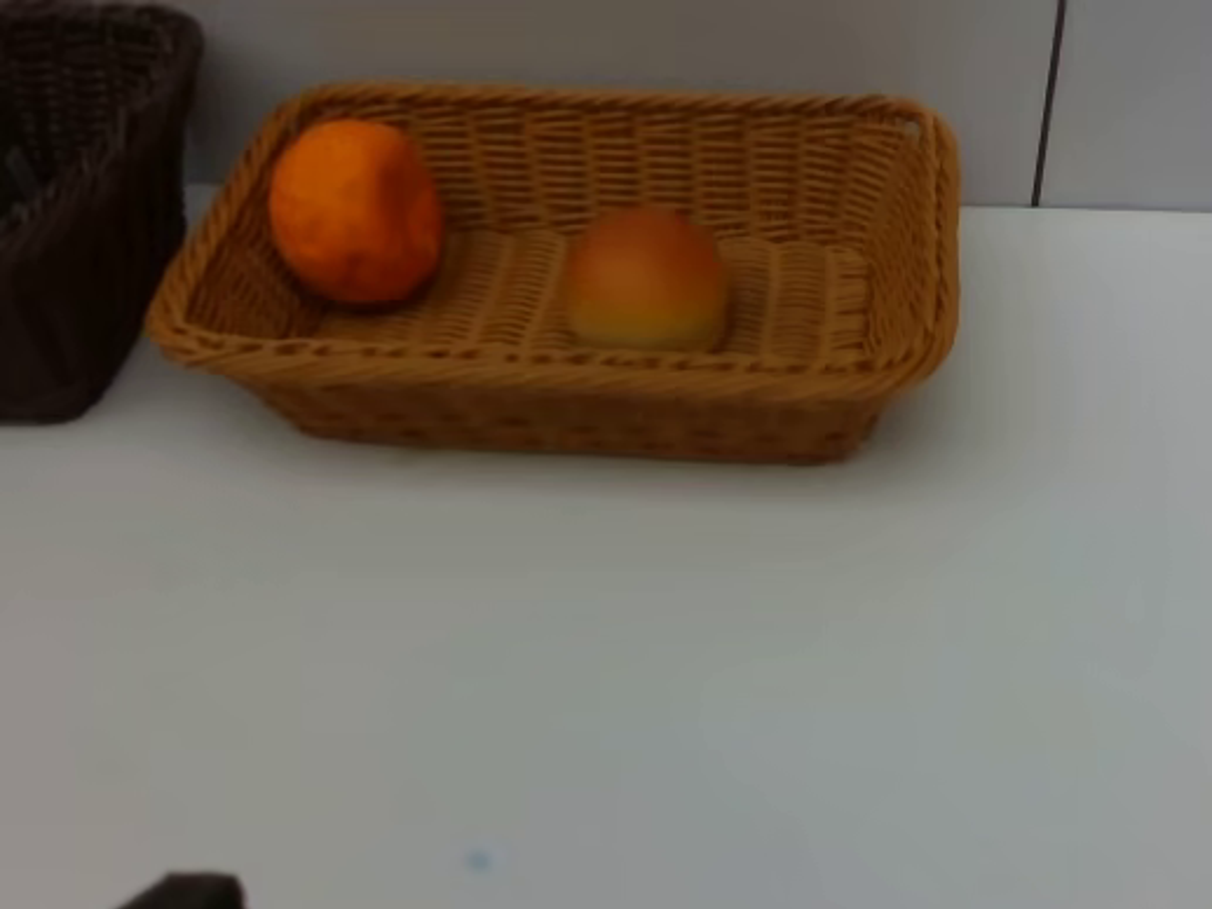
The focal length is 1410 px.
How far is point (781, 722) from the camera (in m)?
0.461
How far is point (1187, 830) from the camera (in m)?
0.428
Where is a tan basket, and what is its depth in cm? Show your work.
Position in the image: (589, 411)
Opposite edges: (174, 261), (956, 284)
Size in the image = √((956 - 174)² + (284 - 261)²) = 782 px
Physical size ≈ 29.4 cm
Depth = focal length × physical size / size in the image = 1410 × 29.4 / 782 = 53.0 cm
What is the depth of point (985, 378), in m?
0.578
